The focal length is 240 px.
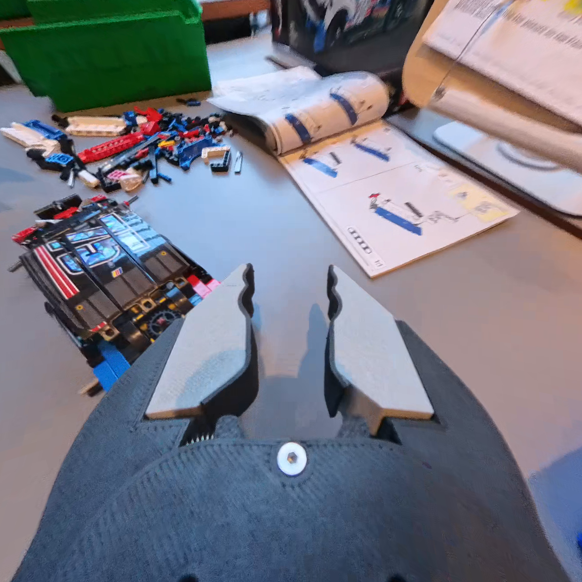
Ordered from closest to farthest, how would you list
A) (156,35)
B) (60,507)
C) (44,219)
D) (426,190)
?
(60,507), (44,219), (426,190), (156,35)

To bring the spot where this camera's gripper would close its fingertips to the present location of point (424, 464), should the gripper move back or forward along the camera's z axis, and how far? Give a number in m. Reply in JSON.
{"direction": "back", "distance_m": 0.103}

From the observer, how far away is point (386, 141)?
0.356m

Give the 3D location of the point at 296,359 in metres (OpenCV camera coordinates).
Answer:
(0.004, 0.054, 0.192)

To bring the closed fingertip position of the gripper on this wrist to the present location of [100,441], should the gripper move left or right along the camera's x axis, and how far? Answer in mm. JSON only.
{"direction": "left", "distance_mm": 43}

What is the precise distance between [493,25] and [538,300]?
280 mm

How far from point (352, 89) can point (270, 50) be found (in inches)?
16.18

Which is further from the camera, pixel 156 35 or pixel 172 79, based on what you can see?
pixel 172 79

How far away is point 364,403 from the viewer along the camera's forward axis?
0.214ft

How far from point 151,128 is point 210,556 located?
0.481m

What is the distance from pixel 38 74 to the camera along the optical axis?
1.232ft

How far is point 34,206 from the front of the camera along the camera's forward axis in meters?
0.294

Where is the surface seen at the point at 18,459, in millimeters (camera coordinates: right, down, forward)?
(-176, 109, 158)

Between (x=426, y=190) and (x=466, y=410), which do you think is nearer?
(x=466, y=410)

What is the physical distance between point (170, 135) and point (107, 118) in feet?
0.361

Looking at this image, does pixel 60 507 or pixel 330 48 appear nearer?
pixel 60 507

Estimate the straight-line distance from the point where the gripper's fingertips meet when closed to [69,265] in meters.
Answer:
0.142

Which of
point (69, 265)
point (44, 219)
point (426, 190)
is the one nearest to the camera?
point (69, 265)

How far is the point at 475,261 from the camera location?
24.4 cm

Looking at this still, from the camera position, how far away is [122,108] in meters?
0.433

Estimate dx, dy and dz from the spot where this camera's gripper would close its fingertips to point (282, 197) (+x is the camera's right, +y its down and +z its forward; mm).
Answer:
(-10, -101, 147)

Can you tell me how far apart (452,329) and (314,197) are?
20.3 centimetres

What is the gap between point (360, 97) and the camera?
0.345m

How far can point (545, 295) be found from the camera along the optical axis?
0.727 feet

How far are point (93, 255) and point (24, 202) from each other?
9.96 inches

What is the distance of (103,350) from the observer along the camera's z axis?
0.483 feet

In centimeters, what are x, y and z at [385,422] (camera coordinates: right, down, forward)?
(2.4, 3.3, 6.2)
